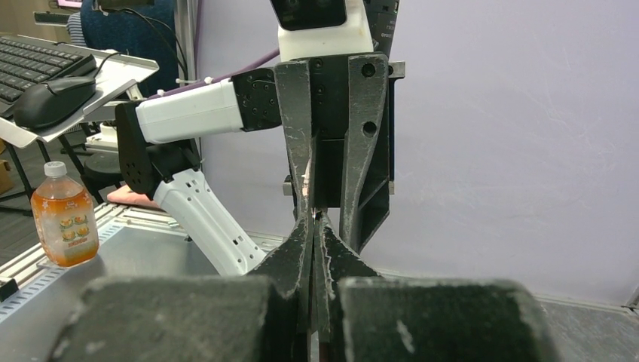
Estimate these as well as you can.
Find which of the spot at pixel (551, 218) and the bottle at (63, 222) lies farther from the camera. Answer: It would be the spot at pixel (551, 218).
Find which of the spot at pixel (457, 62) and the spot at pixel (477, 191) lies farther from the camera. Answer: It would be the spot at pixel (477, 191).
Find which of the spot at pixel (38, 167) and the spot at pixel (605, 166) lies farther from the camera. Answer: It would be the spot at pixel (38, 167).
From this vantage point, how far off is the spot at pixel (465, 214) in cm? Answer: 69.9 centimeters, roughly.
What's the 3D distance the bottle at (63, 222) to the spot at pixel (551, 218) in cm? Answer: Roughly 94.7 centimeters.
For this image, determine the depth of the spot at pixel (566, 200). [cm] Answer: 65.2 centimeters from the camera.
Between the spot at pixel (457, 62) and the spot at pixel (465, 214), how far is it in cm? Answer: approx 31.4 centimeters
